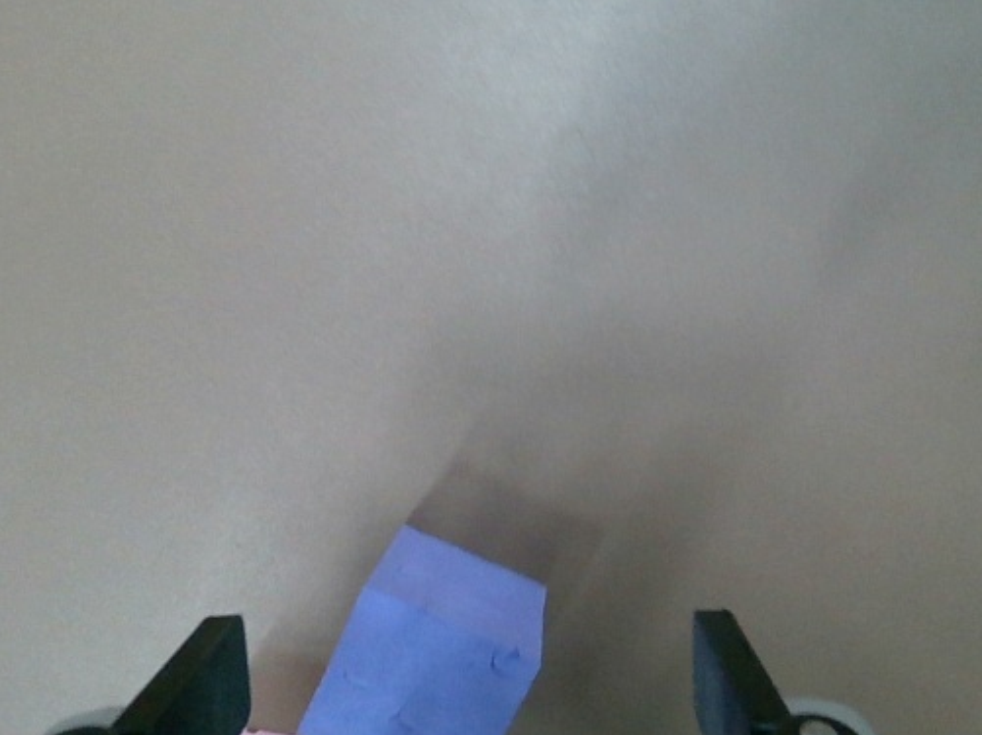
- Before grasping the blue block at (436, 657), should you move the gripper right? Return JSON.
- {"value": false}
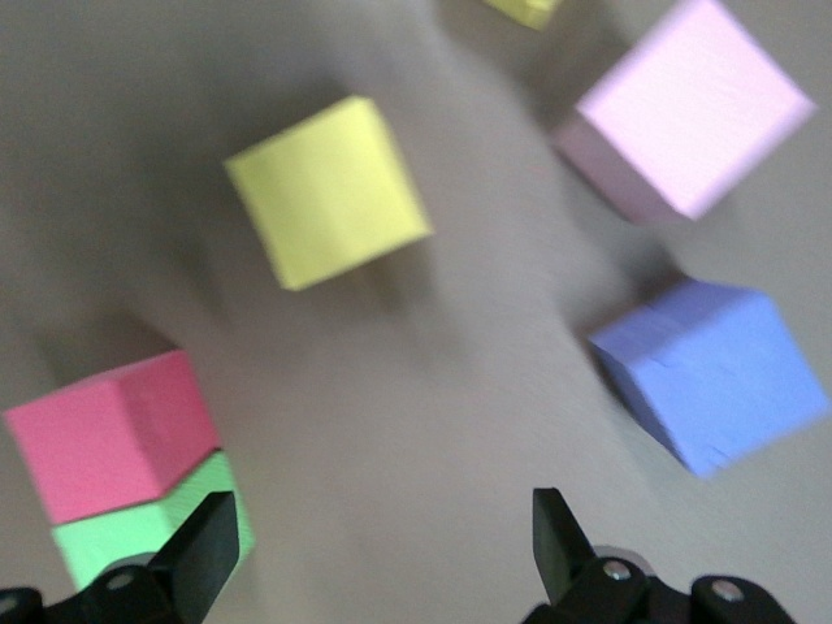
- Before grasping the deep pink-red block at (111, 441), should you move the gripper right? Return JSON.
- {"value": false}
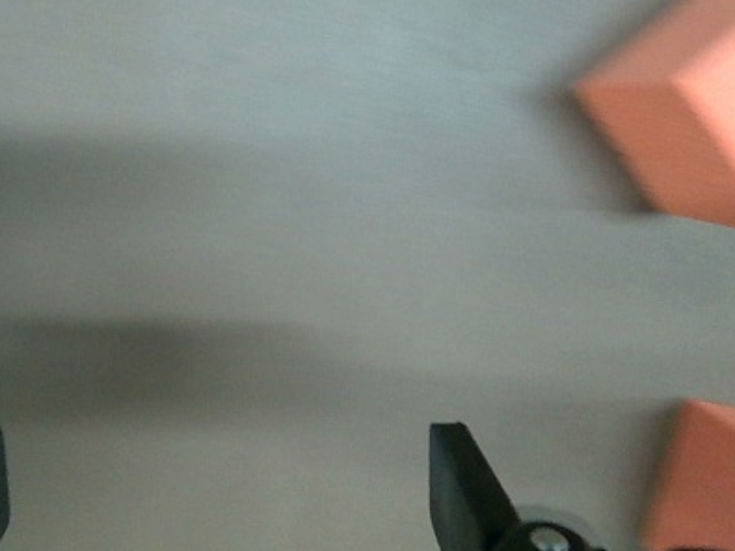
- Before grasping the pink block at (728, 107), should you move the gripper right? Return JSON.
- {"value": true}
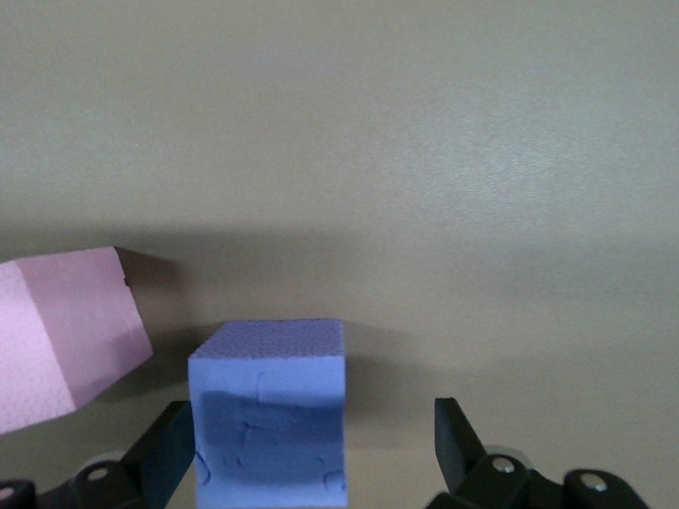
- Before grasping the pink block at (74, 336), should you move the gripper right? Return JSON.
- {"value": false}
